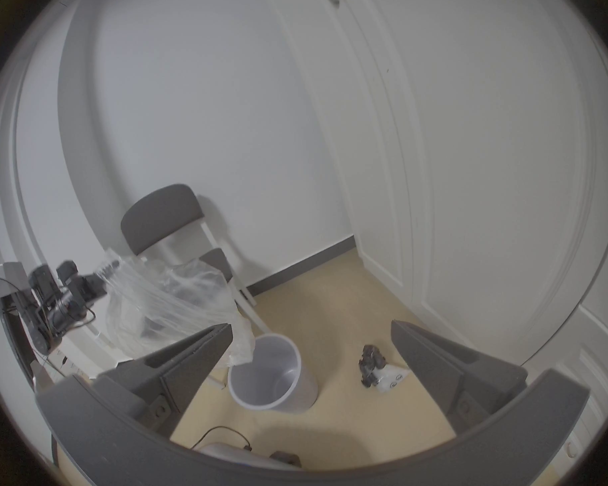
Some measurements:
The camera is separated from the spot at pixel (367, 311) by 705 mm.
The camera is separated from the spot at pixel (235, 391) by 364 mm.
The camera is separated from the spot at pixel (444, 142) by 212 mm.
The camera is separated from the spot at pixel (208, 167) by 734 mm.
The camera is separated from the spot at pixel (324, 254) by 1092 mm.
